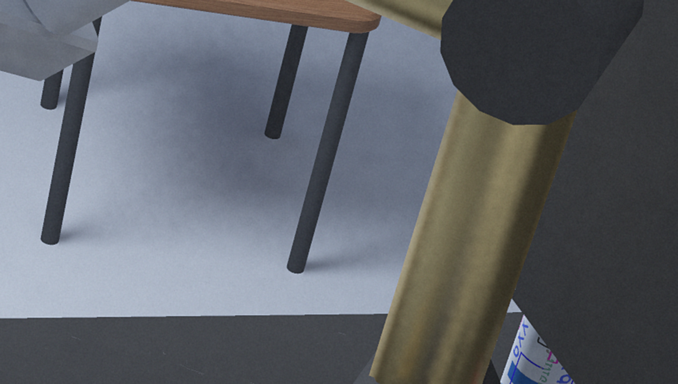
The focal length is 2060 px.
The point at <520, 358> or the point at <646, 85>: which one is nearer the camera? Answer in a sentence. The point at <646, 85> is closer.
Which of these two is further from the camera: the point at <64, 297>, the point at <117, 30>? Answer in a sentence. The more distant is the point at <117, 30>.
As seen in the photo, which lies farther from the camera: the point at <290, 115> or the point at <444, 54>? Tell me briefly. The point at <290, 115>.
Find the distance between the point at <555, 383> and the camera. No need to be exact. Answer in a sentence. I'd estimate 1.5 m.
What is the direct line distance between the point at <646, 85> and the point at <64, 297>? No need to be exact. Tell me briefly. 1.8 m
